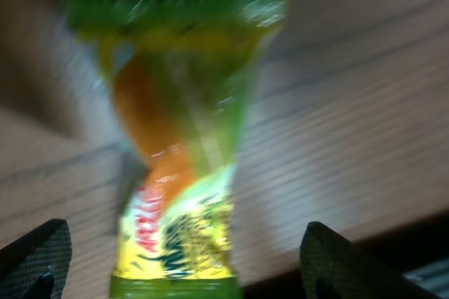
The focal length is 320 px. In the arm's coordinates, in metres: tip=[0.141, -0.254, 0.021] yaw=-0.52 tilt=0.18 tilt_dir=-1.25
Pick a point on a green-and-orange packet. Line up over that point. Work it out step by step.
Green-and-orange packet: at (176, 43)
Spot straight below the gripper: (176, 206)
Offset right in the image: about 0.001 m
Offset up in the image: about 0.055 m
Image right, in the arm's axes = (cos(yaw), sin(yaw)) = (cos(-0.52), sin(-0.52)) = (0.868, -0.497)
Image up, in the arm's axes = (-sin(yaw), cos(yaw)) = (0.497, 0.868)
Move = offset right * image right + offset up * image up = 0.001 * (0.868, -0.497) + 0.055 * (0.497, 0.868) = (0.028, 0.047) m
Goal = tip + move = (0.141, -0.254) + (0.028, 0.047) = (0.169, -0.207) m
Distance to move = sqrt(0.028^2 + 0.047^2) = 0.055 m
Already lined up (within 0.02 m)? 0.055 >= 0.02, so no
